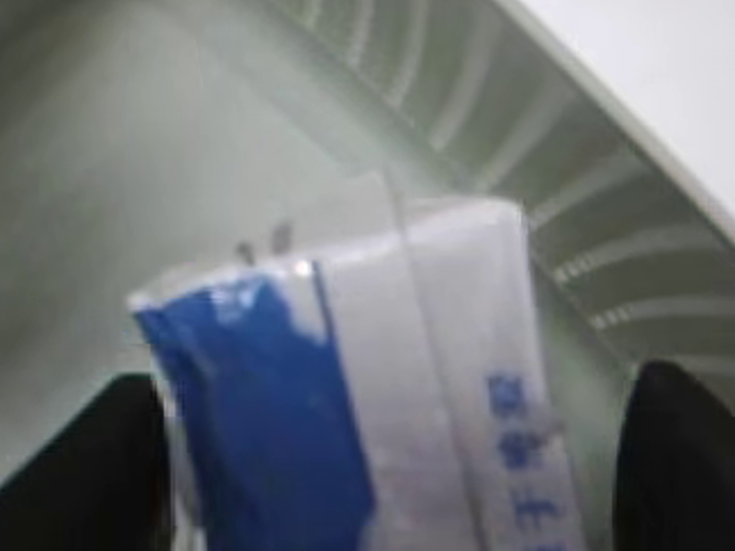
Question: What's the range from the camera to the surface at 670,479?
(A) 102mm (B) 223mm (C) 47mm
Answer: A

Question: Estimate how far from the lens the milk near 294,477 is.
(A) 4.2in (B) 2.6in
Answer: A

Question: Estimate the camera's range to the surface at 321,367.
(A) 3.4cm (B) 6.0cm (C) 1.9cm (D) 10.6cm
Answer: D

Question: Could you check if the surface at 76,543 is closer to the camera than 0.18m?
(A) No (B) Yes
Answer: B

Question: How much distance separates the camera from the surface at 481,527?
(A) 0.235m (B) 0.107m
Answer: B

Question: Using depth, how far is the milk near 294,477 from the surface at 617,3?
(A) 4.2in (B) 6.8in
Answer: B

